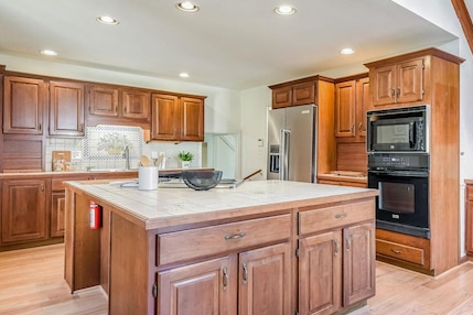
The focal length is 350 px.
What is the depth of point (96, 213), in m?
2.385
